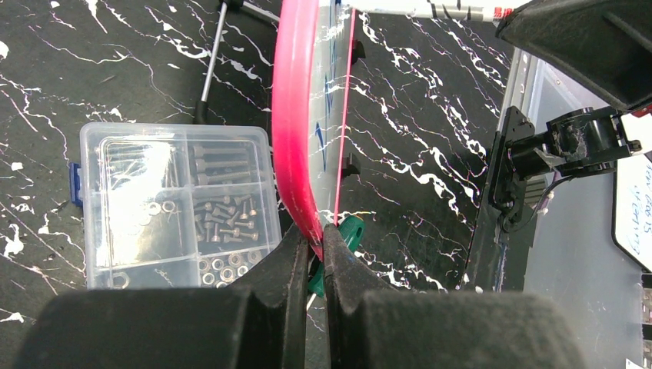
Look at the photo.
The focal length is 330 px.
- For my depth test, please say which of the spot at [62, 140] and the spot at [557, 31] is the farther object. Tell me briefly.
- The spot at [62, 140] sits farther back.
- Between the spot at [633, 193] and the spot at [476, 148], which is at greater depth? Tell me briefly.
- The spot at [633, 193] is further away.
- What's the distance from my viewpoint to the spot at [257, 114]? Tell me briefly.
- That's 0.332 m.
